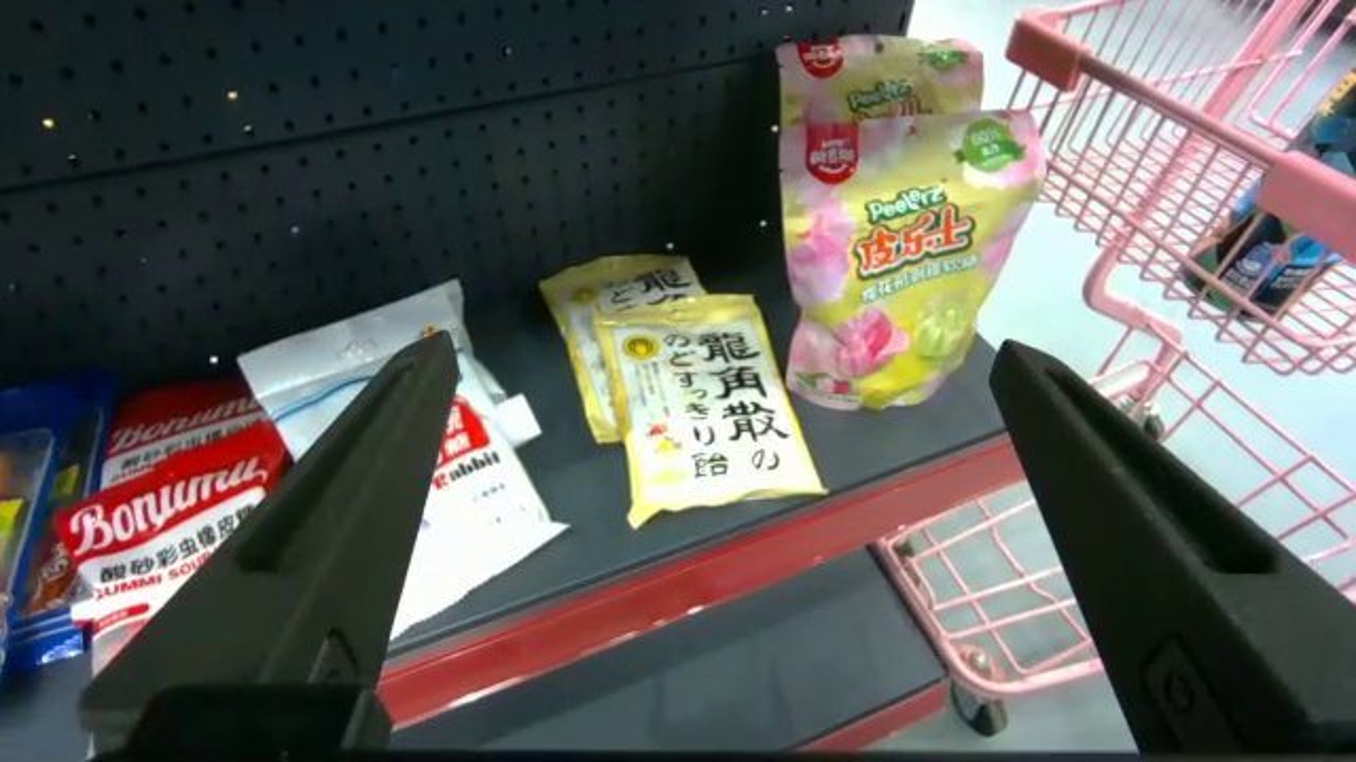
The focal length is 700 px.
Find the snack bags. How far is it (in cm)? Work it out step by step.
Pixel: (700, 392)
Opposite edges: (619, 417), (784, 387)
Size in pixels = sqrt((784 - 619)^2 + (417 - 387)^2) = 168 px
Physical size ≈ 12.2 cm
Distance from the camera = focal length * physical size / size in pixels = 700 * 12.2 / 168 = 50.8 cm
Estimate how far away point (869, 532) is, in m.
0.49
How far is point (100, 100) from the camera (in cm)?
40.6
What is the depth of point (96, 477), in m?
0.46
